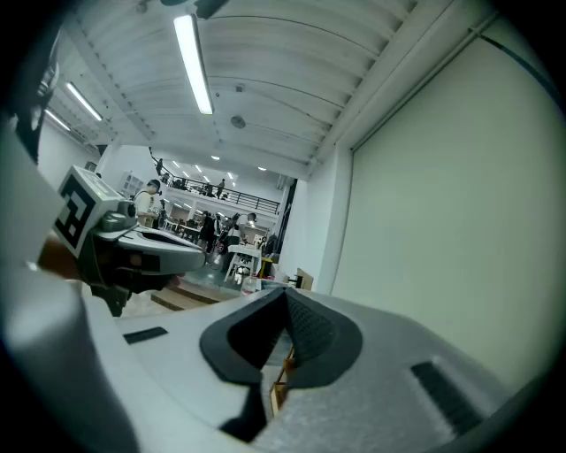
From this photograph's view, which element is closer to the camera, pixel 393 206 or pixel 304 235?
pixel 393 206

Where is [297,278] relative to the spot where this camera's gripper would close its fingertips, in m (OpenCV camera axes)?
(0.165, 0.601, 1.325)

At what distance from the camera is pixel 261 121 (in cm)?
175.1

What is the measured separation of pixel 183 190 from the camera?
556.3 cm

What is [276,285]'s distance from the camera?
1.567 meters

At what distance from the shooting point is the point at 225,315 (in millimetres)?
61

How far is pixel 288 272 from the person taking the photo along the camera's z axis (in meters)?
2.305

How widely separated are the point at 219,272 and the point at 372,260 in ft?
10.740

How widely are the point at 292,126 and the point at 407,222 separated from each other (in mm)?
1914

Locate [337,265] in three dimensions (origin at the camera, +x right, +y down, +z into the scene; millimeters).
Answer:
(536, 450, 1231)

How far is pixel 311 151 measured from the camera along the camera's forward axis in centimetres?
224.6

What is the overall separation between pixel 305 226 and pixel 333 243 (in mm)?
853

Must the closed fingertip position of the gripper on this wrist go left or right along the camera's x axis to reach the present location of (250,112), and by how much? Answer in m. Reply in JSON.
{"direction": "left", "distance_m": 0.475}

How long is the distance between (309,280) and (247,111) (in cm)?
240.5

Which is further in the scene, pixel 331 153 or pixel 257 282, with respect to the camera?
pixel 331 153

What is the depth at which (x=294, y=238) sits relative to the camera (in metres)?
2.585

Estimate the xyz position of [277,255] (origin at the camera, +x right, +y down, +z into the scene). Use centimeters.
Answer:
(-20.6, 109.5, 412.9)

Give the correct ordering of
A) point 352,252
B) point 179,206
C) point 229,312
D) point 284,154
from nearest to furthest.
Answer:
point 229,312 < point 352,252 < point 284,154 < point 179,206

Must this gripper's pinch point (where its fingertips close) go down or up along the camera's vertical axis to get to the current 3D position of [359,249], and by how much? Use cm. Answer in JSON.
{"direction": "down", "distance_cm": 18.7}

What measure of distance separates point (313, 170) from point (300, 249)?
60.11 inches

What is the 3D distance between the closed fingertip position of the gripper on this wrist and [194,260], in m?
0.105

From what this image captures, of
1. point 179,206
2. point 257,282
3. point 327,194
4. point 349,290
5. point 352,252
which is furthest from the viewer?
point 179,206

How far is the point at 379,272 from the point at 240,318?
1.013 metres

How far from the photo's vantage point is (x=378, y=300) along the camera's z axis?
0.680 meters

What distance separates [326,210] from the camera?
1.461 meters

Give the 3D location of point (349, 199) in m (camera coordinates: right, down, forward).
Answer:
(0.735, -0.238, 1.375)
